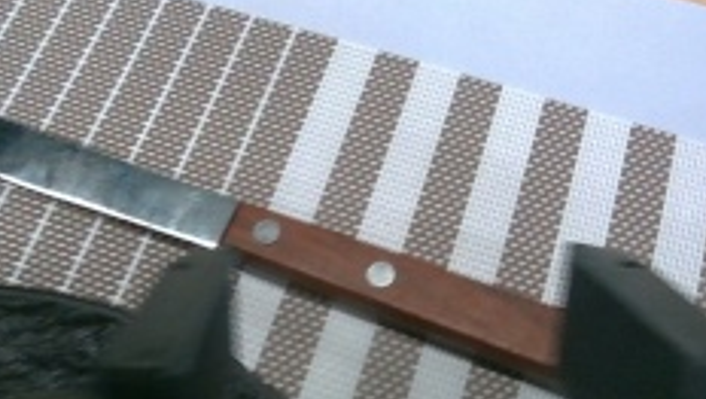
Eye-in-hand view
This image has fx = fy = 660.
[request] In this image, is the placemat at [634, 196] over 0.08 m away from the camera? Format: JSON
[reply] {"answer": true}
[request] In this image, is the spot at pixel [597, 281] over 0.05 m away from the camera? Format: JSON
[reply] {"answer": true}
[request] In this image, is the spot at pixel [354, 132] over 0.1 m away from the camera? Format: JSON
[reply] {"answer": true}
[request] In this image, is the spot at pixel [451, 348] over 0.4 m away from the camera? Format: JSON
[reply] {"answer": false}
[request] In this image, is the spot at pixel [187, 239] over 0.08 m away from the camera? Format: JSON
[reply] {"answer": true}
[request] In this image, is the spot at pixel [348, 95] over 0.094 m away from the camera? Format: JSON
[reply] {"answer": true}
